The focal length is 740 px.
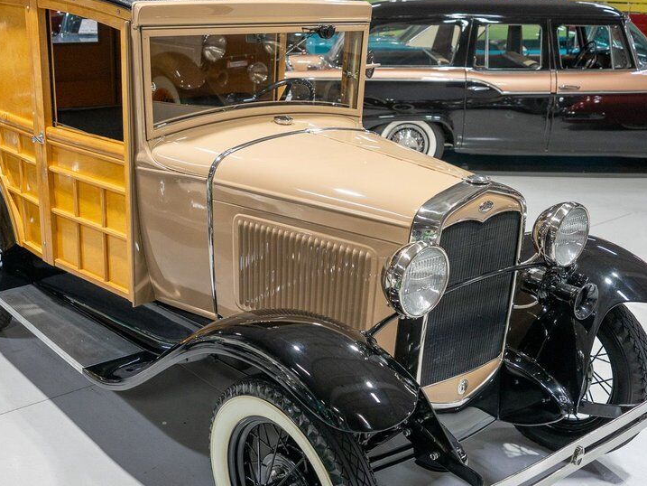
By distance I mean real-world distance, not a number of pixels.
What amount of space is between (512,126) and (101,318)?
520 cm

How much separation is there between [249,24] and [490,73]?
4.80m

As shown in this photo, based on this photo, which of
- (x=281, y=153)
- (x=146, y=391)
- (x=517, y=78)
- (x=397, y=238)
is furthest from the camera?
(x=517, y=78)

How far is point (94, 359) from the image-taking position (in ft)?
9.62

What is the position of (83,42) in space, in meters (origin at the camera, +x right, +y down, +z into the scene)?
(-1.24, -1.03, 3.80)

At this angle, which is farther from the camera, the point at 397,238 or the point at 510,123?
the point at 510,123

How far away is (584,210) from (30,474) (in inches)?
91.9

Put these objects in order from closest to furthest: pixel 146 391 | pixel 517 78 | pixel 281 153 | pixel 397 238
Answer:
pixel 397 238 < pixel 281 153 < pixel 146 391 < pixel 517 78

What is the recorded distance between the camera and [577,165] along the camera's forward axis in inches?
326

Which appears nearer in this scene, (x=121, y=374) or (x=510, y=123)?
(x=121, y=374)

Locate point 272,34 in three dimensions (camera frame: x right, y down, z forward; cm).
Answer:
(-22, -88, 320)

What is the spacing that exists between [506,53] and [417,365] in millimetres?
5651

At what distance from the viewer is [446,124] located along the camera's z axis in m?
7.47

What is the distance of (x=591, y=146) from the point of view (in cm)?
759

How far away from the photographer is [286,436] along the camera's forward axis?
7.57ft

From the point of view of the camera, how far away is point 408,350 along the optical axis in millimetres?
2496

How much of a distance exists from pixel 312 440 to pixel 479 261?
0.92m

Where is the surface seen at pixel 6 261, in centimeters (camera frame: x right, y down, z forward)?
(-161, 9, 366)

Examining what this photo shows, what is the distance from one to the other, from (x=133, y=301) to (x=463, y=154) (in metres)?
6.12

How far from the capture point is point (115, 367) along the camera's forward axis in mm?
2860

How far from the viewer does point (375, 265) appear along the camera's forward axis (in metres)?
2.47

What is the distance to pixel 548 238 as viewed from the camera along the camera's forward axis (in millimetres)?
2715
